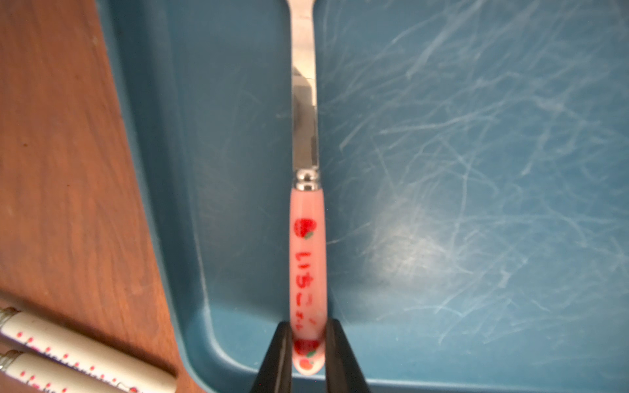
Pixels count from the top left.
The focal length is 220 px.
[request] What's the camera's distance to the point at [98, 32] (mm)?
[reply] It's about 69 millimetres away.
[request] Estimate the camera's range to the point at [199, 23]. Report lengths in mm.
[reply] 65 millimetres, roughly.
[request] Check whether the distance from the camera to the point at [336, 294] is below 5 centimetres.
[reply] nope
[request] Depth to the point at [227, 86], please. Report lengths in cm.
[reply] Estimated at 7.0 centimetres.
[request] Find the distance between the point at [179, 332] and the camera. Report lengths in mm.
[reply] Its depth is about 98 millimetres.
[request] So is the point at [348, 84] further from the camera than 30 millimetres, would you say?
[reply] yep
